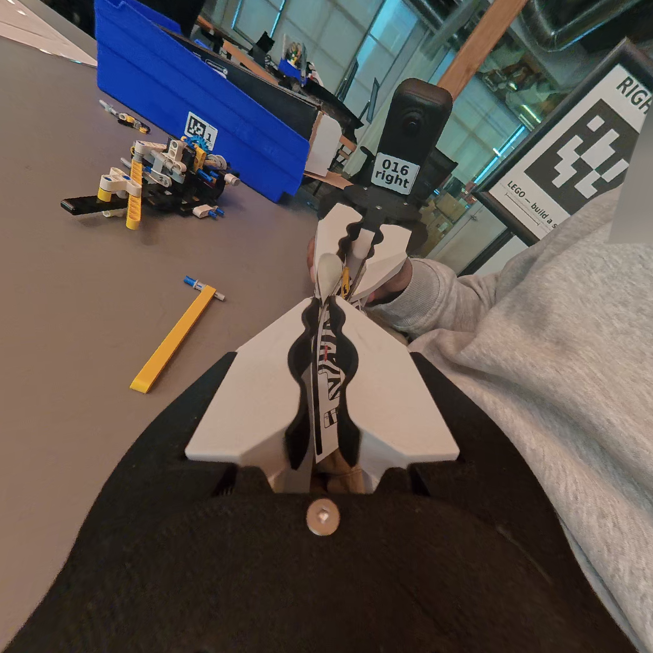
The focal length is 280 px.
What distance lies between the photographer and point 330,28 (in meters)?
4.944

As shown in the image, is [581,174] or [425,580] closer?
[425,580]

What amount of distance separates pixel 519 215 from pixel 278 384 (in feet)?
2.496

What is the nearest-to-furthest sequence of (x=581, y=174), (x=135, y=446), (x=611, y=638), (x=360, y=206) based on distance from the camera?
1. (x=611, y=638)
2. (x=135, y=446)
3. (x=360, y=206)
4. (x=581, y=174)

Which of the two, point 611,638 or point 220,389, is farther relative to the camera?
point 220,389

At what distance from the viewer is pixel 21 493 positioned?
0.339 ft

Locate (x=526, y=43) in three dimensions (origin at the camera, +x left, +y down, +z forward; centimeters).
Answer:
(-214.0, -301.9, 297.5)

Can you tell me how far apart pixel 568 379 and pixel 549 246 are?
0.648 feet

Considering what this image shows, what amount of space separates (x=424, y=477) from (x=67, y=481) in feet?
0.448

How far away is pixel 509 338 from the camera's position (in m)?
0.225

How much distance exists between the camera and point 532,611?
0.132 ft

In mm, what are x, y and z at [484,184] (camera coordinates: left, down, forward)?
(-361, -323, 637)

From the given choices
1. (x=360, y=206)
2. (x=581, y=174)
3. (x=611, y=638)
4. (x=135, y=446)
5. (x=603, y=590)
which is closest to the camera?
(x=611, y=638)

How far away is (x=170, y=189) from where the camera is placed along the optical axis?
0.894ft

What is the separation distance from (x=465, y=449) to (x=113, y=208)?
0.900ft

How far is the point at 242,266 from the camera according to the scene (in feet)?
0.922

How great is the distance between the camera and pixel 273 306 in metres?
0.266

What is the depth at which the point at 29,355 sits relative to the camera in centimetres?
13.3

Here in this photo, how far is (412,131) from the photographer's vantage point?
0.725ft

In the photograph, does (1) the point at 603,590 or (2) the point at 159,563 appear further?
(1) the point at 603,590

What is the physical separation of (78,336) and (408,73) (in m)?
6.432

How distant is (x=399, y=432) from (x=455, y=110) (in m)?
6.515

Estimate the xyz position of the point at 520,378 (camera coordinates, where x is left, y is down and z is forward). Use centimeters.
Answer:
(-13.3, 3.6, 19.2)
